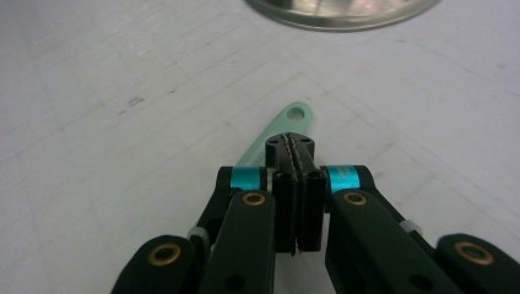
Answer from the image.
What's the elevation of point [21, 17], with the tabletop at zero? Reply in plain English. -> Its height is 0 mm.
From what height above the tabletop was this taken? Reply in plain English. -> It's 100 mm up.
